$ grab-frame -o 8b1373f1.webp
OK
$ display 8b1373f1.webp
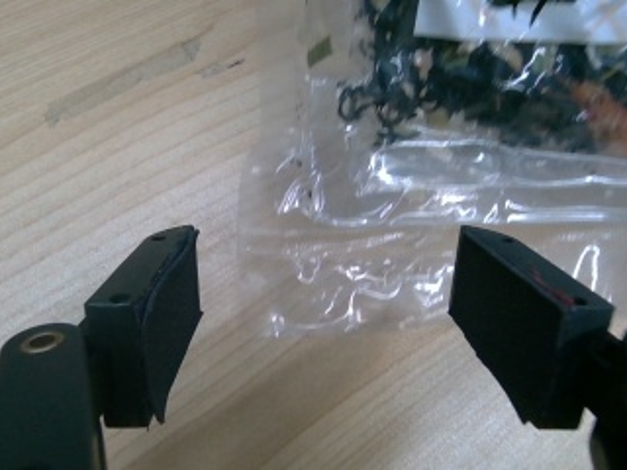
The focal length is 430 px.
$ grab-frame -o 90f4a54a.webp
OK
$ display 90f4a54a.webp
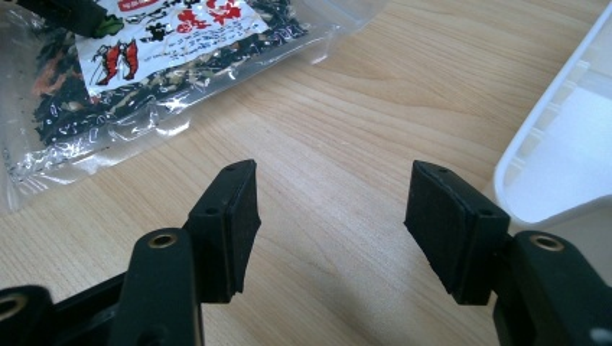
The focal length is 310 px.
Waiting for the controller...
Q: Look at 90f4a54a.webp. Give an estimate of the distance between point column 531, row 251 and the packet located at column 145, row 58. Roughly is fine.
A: Point column 531, row 251 and the packet located at column 145, row 58 sit about 22 centimetres from each other.
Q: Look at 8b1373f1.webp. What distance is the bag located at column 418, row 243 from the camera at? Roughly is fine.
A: Looking through the camera, the bag located at column 418, row 243 is about 14 centimetres away.
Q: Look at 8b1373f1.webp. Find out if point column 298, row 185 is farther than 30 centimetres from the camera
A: no
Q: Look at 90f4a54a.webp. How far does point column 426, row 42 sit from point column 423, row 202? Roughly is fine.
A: From point column 423, row 202 to point column 426, row 42 it is 18 centimetres.
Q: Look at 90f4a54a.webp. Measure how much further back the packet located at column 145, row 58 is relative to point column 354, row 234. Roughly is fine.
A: The range offset of the packet located at column 145, row 58 beyond point column 354, row 234 is 4 centimetres.
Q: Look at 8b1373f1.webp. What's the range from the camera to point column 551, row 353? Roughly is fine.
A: Point column 551, row 353 has a depth from the camera of 7 centimetres.
